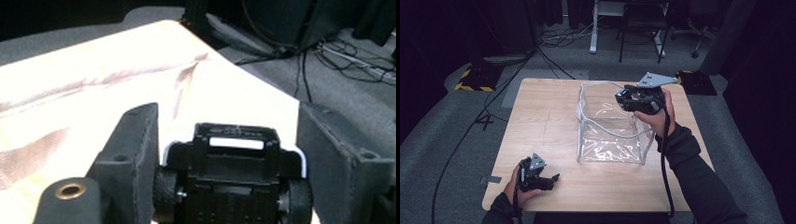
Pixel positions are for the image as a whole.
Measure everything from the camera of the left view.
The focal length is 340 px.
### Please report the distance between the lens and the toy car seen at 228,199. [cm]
9 cm

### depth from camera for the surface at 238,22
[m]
1.62 m

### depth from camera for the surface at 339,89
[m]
1.57 m

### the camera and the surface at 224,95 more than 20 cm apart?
yes

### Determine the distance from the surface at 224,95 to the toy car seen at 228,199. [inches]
8 in

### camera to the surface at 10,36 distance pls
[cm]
133 cm

